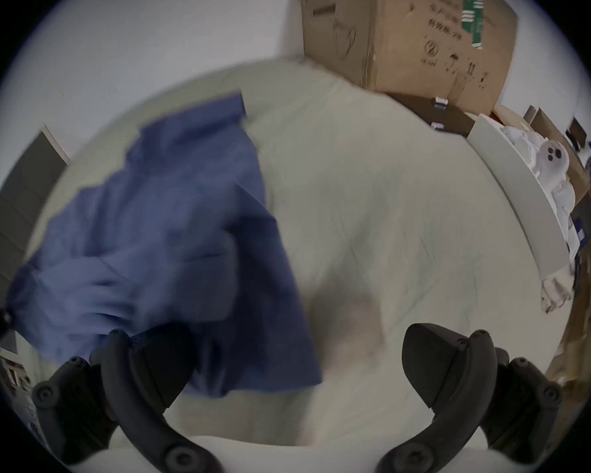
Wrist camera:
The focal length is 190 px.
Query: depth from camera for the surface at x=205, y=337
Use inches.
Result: Its depth is about 3.1 inches.
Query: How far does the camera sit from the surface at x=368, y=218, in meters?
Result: The surface at x=368, y=218 sits about 0.145 meters away.
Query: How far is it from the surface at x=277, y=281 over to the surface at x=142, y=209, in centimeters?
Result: My estimate is 11.9 centimeters.
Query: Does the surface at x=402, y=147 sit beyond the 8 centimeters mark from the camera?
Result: yes
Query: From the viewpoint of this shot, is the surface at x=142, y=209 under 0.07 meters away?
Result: no
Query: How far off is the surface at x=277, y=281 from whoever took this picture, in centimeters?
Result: The depth is 11.3 centimeters.
